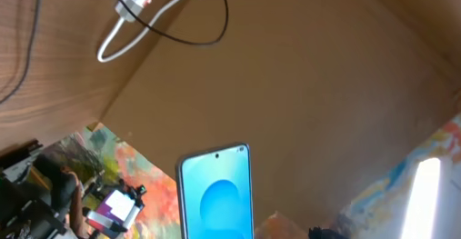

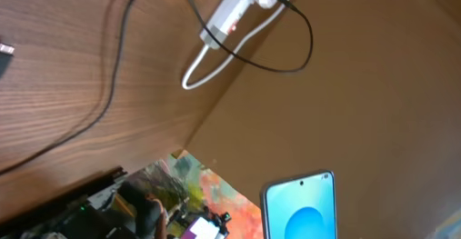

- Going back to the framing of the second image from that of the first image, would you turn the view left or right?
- Left
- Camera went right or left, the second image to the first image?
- Right
